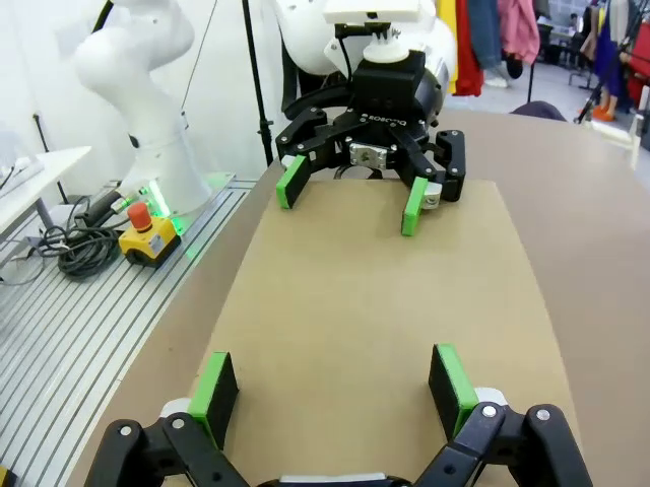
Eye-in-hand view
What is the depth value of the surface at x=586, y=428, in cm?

Approx. 18.5 cm

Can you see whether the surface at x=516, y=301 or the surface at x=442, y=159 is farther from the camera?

The surface at x=442, y=159

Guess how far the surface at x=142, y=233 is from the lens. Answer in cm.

Approx. 56.7 cm

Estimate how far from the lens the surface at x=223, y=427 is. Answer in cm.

Approx. 11.4 cm

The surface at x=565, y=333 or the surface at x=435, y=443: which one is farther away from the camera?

The surface at x=565, y=333

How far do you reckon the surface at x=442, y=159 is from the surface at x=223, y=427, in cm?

Approx. 24.9 cm

